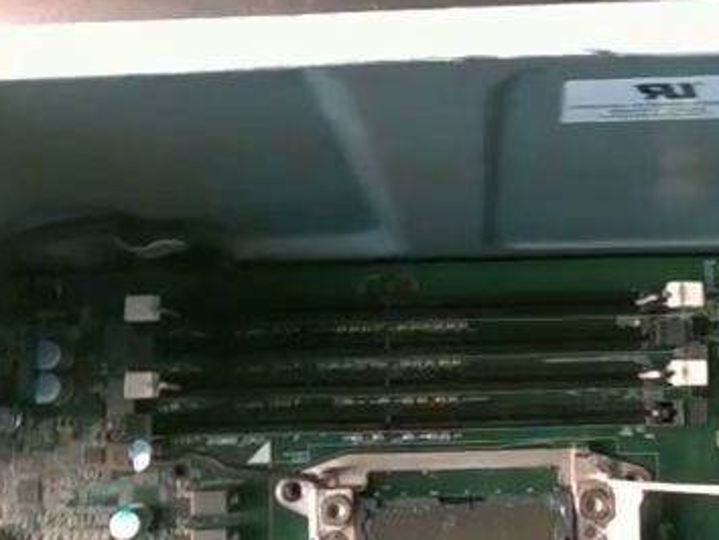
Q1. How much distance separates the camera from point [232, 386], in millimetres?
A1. It's roughly 229 mm from the lens.

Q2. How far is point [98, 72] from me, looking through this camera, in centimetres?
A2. About 8.6 cm from the camera.

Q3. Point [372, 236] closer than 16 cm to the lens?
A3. nope

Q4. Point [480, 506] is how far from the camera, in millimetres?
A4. Roughly 212 mm.

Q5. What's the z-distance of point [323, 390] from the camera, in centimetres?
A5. The camera is 22.5 cm from point [323, 390].

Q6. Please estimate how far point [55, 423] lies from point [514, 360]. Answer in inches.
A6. Best guess: 5.1 in.

